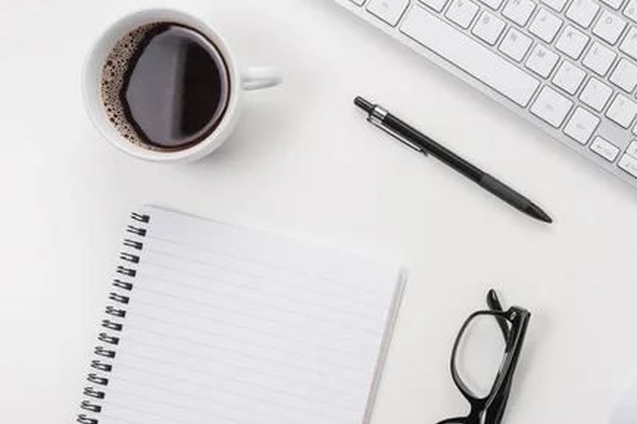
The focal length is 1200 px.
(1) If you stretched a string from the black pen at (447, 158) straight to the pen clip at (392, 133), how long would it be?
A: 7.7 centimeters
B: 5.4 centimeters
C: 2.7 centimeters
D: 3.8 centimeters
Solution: D: 3.8 centimeters
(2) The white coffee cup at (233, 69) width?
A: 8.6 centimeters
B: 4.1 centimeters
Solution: A: 8.6 centimeters
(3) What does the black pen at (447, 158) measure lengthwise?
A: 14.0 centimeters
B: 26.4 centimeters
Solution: A: 14.0 centimeters
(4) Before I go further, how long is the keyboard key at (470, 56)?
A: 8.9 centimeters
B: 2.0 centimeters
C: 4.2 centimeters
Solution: A: 8.9 centimeters
